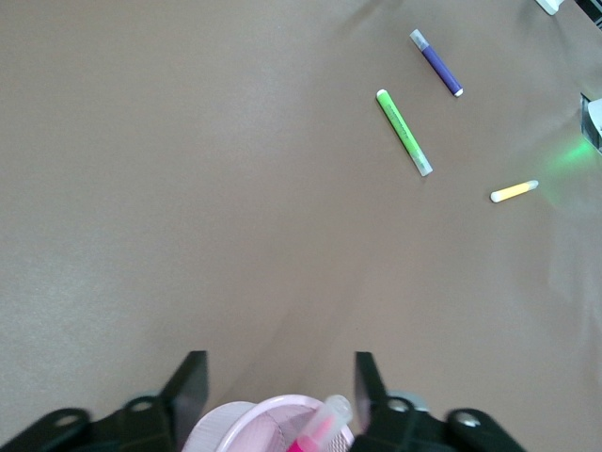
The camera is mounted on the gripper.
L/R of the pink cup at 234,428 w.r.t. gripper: left
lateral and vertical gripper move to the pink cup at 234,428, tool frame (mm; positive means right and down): [-24, 37]
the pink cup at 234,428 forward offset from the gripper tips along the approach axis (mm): 11
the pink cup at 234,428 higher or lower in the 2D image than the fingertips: lower
